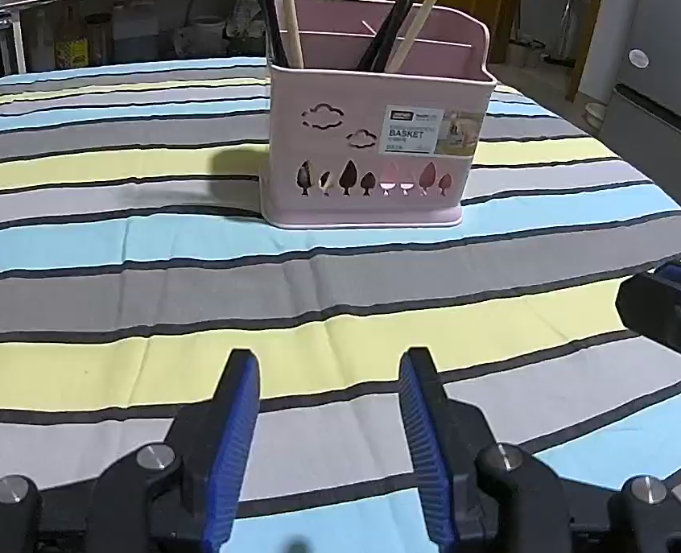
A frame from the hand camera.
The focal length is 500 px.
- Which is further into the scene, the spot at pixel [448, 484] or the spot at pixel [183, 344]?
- the spot at pixel [183, 344]
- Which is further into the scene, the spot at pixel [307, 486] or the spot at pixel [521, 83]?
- the spot at pixel [521, 83]
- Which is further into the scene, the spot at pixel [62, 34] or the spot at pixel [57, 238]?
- the spot at pixel [62, 34]
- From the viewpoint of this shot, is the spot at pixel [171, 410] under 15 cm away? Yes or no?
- no
